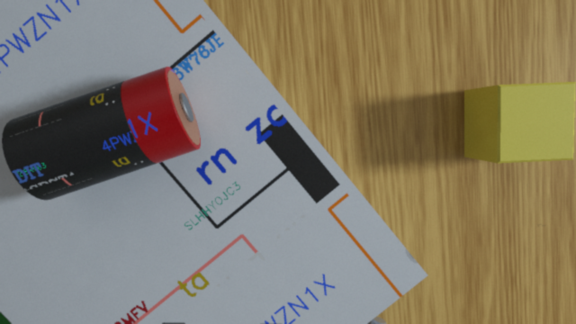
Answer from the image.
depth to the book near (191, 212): 7.1 inches.
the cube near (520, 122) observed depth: 6.5 inches.
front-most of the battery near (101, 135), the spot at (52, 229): The battery near (101, 135).
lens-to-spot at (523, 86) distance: 6.4 inches.
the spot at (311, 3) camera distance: 7.4 inches.
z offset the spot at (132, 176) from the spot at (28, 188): 1.2 inches.
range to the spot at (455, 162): 7.7 inches.
